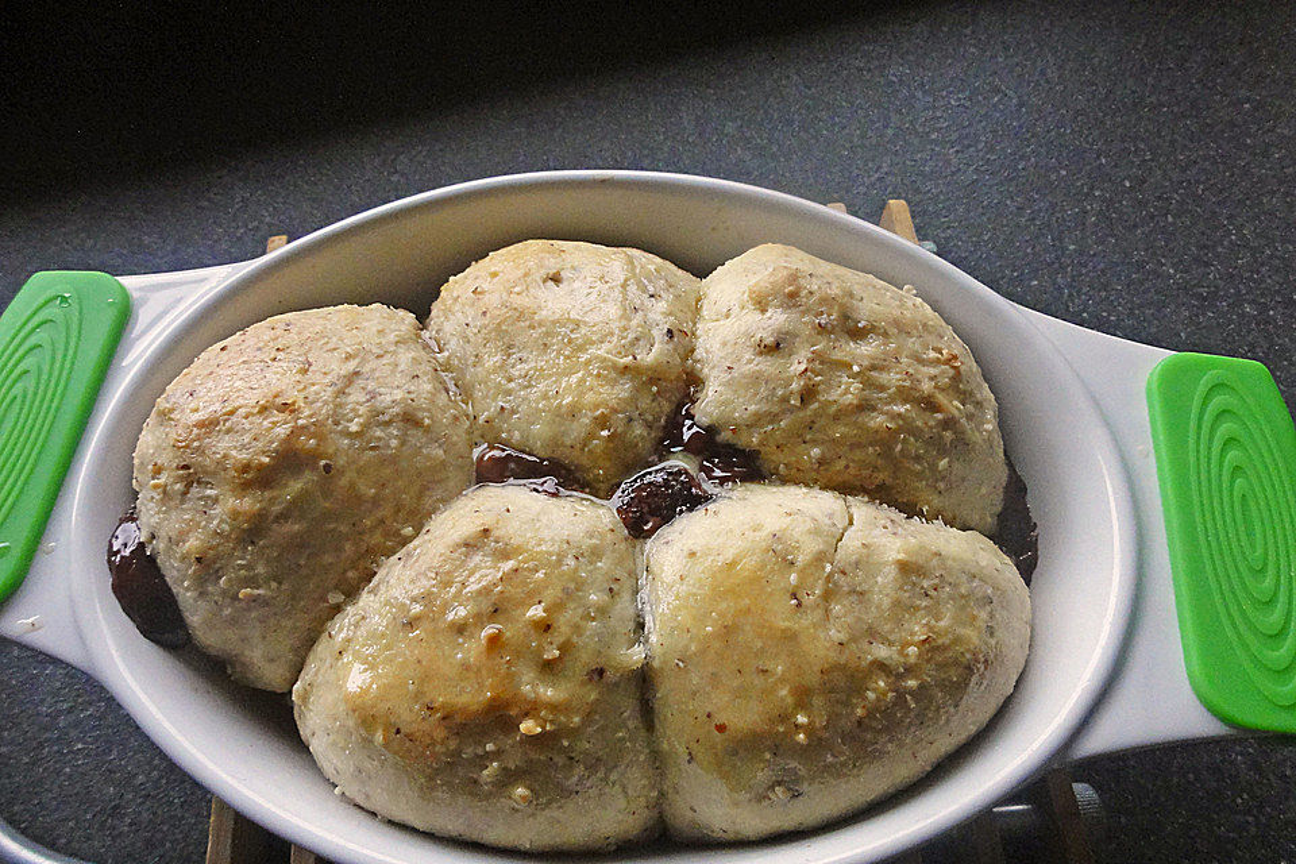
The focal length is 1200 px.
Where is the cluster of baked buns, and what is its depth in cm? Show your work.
Position in the image: (601, 544)
Edge pixels: (142, 517), (1013, 564)
Size in the image = sqrt((1013 - 142)^2 + (564 - 517)^2) = 872 px
True size: about 20.1 cm
Distance = focal length * true size / size in the image = 1200 * 20.1 / 872 = 27.7 cm
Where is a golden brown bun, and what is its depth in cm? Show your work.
Position in the image: (294, 475)
Edge pixels: (195, 640), (400, 313)
Size in the image = sqrt((400 - 195)^2 + (640 - 313)^2) = 386 px
True size: about 9.0 cm
Distance = focal length * true size / size in the image = 1200 * 9.0 / 386 = 28.0 cm
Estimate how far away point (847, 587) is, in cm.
26.9
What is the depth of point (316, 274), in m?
0.330
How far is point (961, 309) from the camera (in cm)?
32.4
